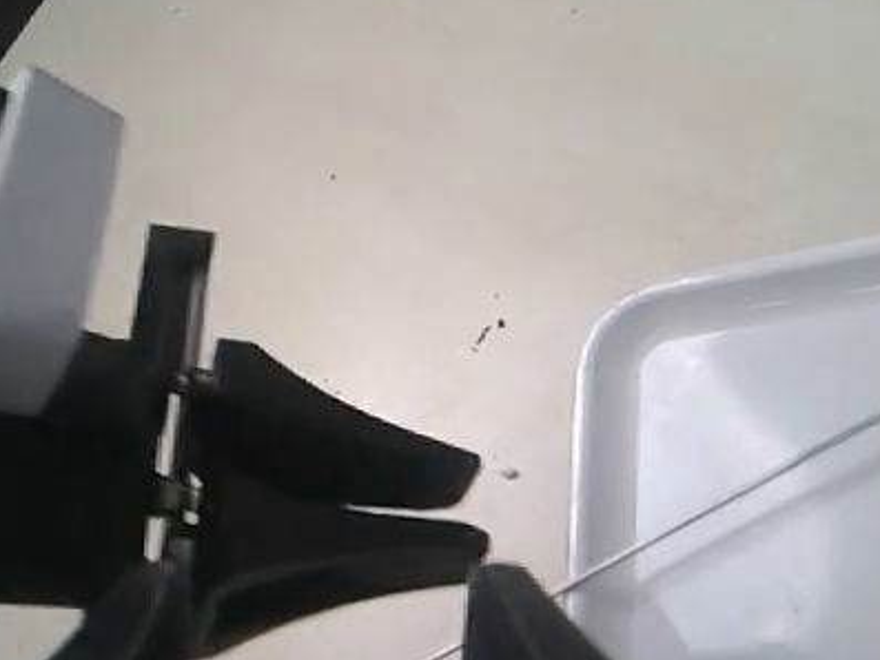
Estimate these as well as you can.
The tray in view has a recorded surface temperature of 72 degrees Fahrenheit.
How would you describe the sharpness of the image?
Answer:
Somewhat soft and slightly blurry.
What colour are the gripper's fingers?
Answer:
The gripper's fingers are black.
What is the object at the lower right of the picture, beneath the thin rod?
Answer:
It is a shallow tray with a raised rim and rounded corners.
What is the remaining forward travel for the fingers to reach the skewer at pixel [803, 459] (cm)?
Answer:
19.5
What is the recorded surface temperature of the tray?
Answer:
72 degrees Fahrenheit.
